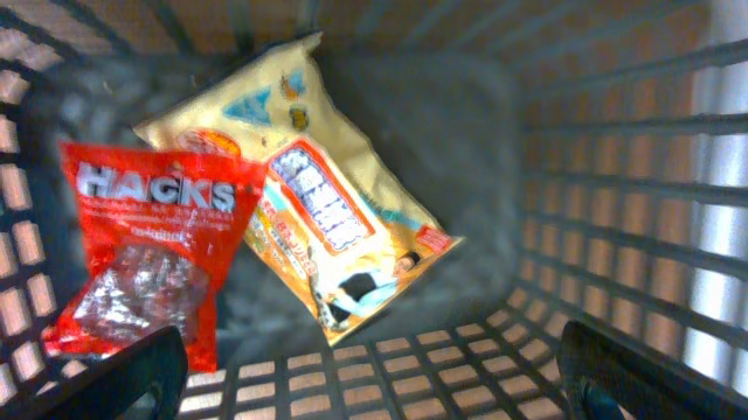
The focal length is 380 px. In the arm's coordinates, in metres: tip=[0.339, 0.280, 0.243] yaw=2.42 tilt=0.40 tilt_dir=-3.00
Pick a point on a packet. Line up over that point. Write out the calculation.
Packet: pixel (344, 235)
Where the gripper would land: (305, 219)
Gap right in the image ≈ 0.026 m
Gap up in the image ≈ -0.010 m
Image right, in the arm's axes = (cos(yaw), sin(yaw)) = (cos(2.42), sin(2.42)) = (-0.751, 0.661)
Image up, in the arm's axes = (-sin(yaw), cos(yaw)) = (-0.661, -0.751)
Move = gap right * image right + gap up * image up = 0.026 * (-0.751, 0.661) + (-0.010) * (-0.661, -0.751) = (-0.013, 0.025) m
Target = tip + move = (0.339, 0.280) + (-0.013, 0.025) = (0.326, 0.305) m
Length of the move = sqrt((-0.013)^2 + 0.025^2) = 0.028 m
Lined up to begin with (within 0.02 m)? 0.028 >= 0.02, so no
